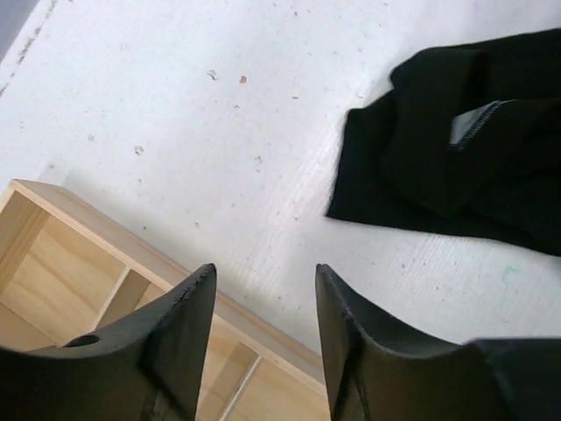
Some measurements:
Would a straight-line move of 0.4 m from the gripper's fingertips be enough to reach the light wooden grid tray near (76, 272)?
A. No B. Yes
B.
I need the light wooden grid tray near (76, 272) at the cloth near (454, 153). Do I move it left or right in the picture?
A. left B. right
B.
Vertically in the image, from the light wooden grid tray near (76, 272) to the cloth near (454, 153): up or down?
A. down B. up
B.
